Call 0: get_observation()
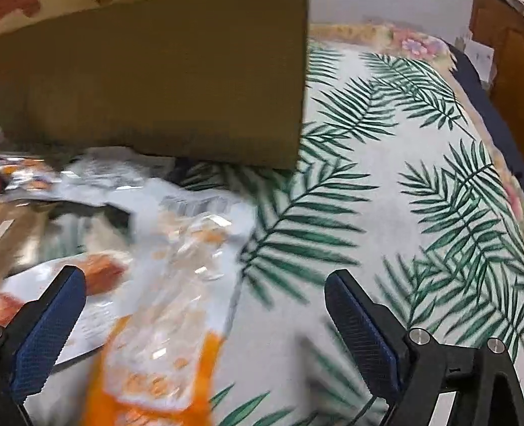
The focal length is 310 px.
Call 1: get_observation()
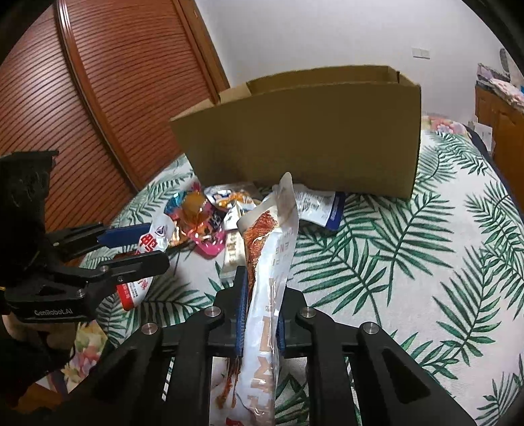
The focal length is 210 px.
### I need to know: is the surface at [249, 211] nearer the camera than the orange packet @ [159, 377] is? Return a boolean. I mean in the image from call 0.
False

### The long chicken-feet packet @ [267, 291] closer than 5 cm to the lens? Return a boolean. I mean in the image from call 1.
False

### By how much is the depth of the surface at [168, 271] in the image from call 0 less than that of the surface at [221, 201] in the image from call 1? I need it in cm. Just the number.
8.2

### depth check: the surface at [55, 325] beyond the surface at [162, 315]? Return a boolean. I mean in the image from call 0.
False

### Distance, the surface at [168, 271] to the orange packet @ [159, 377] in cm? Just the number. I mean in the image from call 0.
5.5

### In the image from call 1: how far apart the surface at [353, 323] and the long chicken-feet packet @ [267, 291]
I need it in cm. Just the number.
8.1

